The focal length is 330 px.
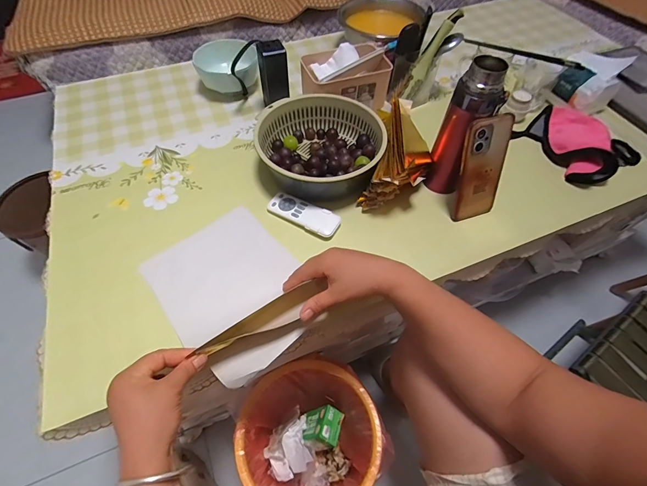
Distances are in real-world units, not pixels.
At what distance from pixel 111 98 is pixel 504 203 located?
92.8 centimetres

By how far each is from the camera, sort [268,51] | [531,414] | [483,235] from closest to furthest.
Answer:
[531,414] → [483,235] → [268,51]

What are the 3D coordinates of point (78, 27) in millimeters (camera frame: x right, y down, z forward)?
(-814, -717, 1083)

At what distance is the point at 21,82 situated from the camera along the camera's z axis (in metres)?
1.659

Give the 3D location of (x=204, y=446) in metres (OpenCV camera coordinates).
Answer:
(-0.286, 0.488, 0.786)

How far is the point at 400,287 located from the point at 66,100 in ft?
2.824

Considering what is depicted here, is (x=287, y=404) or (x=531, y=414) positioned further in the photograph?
(x=287, y=404)

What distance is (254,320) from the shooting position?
430mm

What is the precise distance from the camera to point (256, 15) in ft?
3.996

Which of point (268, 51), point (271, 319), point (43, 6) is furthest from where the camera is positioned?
point (43, 6)

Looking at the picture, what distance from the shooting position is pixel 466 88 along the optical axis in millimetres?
454

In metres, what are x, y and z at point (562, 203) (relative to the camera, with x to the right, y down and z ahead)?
(0.474, -0.079, 0.660)

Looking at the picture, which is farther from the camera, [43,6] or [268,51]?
[43,6]

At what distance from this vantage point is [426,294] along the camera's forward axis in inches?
15.40

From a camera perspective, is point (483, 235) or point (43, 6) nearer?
point (483, 235)

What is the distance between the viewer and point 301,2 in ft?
4.128

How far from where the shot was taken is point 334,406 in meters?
0.662

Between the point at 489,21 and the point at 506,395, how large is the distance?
1.098 meters

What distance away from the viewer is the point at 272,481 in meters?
0.612

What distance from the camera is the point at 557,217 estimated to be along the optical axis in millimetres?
684

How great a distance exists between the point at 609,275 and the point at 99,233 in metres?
1.423

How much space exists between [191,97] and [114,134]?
0.612 ft

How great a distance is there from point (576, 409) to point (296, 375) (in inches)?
18.29
